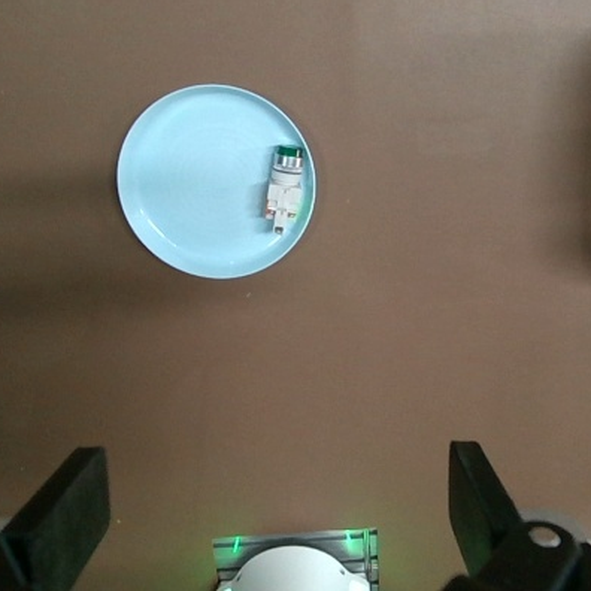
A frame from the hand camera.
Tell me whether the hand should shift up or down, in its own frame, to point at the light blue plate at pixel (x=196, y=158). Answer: up
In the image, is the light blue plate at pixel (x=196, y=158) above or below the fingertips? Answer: above
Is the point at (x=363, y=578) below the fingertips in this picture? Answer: yes
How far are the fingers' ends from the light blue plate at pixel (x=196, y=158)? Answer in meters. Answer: 0.417 meters
